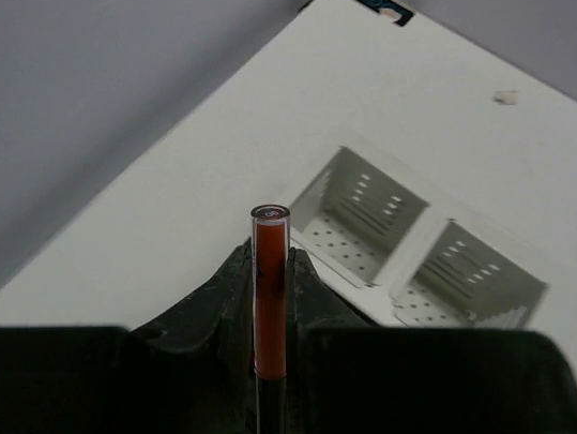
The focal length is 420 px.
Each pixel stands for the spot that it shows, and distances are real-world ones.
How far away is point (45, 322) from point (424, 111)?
1.455 feet

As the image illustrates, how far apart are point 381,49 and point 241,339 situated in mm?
490

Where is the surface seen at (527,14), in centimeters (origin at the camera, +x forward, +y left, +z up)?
(45.9, -26.5, 22.4)

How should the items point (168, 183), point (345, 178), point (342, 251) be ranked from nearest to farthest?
point (345, 178) < point (342, 251) < point (168, 183)

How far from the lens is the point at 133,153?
472 mm

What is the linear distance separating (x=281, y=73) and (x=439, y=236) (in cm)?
30.0

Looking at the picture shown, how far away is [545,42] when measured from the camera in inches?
18.39

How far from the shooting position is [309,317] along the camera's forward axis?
0.279ft

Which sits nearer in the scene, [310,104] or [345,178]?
[345,178]

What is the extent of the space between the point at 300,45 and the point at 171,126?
185 mm

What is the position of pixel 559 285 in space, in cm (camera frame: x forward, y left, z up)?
(27.1, -17.6, -4.4)

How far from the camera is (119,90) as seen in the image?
1.343ft

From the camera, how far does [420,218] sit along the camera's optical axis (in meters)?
0.286

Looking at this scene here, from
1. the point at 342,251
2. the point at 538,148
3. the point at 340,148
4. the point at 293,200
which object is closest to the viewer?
the point at 293,200

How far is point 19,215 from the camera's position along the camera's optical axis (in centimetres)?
39.9

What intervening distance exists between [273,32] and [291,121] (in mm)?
189

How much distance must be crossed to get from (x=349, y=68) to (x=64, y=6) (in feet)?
1.010

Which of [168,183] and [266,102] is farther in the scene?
[266,102]

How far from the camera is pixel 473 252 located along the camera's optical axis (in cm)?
29.9

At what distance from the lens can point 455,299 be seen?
1.208 feet

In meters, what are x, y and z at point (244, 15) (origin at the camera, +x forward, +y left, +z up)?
(0.503, 0.053, 0.244)

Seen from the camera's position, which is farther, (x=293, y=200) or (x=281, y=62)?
(x=281, y=62)

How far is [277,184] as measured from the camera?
436 mm
